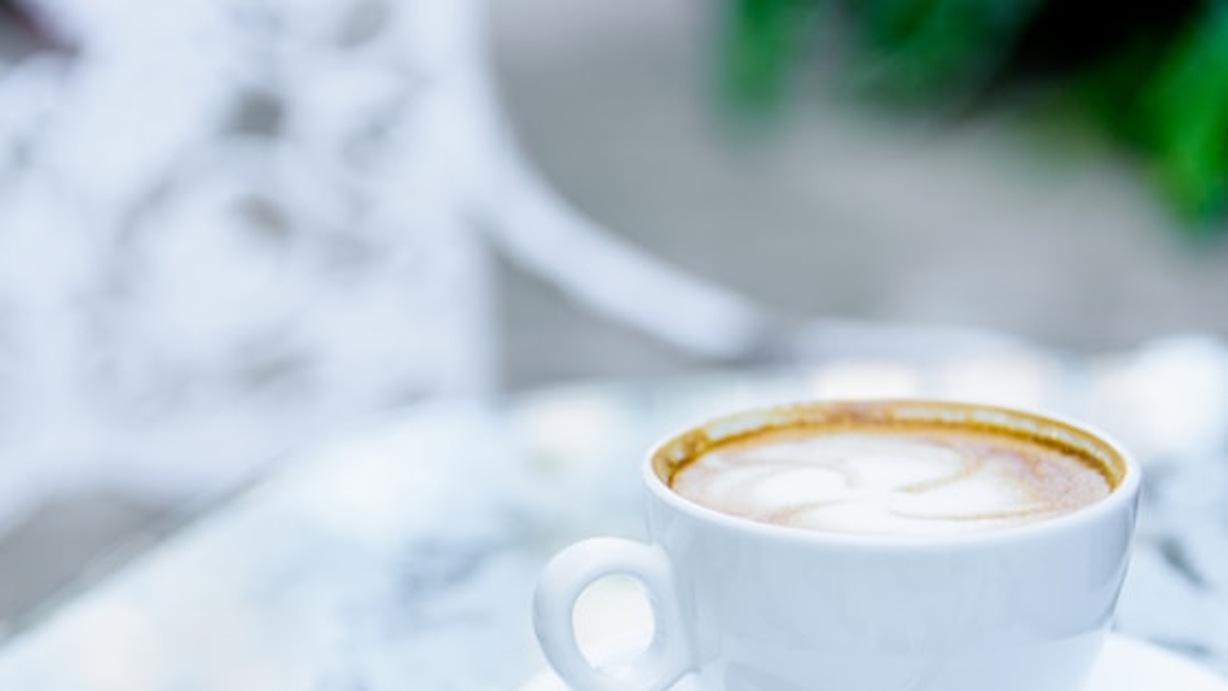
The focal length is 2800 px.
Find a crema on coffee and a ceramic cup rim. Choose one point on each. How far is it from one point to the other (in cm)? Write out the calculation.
Crema on coffee: pixel (892, 476), depth ~ 55.0 cm
Ceramic cup rim: pixel (918, 410), depth ~ 58.8 cm
Gap across the image ~ 1.7 cm
Depth gap = 58.8 - 55.0 = 3.8 cm
Straight-line distance = sqrt(gap across the image**2 + depth gap**2) = sqrt(1.7**2 + 3.8**2) = 4.2 cm
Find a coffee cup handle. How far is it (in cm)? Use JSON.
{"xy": [564, 632], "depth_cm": 52.1}
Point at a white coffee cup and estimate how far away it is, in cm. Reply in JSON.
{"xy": [865, 630], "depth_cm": 50.2}
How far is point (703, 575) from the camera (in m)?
0.519
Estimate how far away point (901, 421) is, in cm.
58.6
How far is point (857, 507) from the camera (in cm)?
53.2
